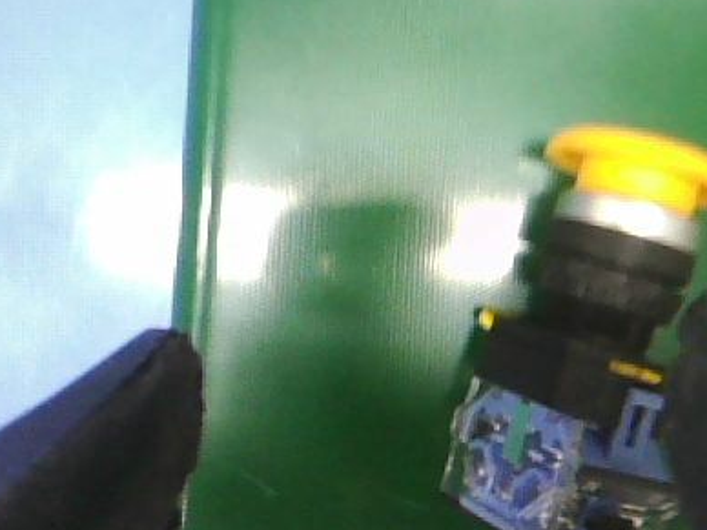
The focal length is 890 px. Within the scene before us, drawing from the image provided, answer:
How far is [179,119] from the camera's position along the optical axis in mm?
259

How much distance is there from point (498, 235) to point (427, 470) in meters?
0.05

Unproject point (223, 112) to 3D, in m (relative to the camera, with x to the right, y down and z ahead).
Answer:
(-0.028, -0.033, 0.196)

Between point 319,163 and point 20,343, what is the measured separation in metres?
0.12

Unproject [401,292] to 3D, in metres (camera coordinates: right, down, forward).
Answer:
(0.011, 0.006, 0.196)

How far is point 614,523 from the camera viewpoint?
6.67 inches

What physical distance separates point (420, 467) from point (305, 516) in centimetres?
2.6

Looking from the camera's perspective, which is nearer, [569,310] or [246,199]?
[569,310]

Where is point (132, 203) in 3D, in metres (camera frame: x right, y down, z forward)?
(-0.062, -0.018, 0.260)

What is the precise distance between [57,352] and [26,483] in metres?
0.19

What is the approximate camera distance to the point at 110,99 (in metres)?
0.26

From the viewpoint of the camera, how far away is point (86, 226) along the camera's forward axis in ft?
0.86

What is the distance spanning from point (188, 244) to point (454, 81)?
0.07 meters

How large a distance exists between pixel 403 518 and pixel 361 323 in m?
0.04

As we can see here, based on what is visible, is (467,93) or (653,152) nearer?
(653,152)

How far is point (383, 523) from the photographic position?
19.8 centimetres

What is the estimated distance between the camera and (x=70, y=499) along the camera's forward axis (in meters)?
0.09

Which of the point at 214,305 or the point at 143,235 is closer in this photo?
the point at 214,305

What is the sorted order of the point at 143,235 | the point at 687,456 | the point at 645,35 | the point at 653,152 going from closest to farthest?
1. the point at 687,456
2. the point at 653,152
3. the point at 645,35
4. the point at 143,235

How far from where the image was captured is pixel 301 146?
19.6cm

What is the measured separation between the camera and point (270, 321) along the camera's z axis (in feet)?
0.65

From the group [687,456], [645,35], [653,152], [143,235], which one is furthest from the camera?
[143,235]

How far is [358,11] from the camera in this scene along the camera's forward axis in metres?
0.19
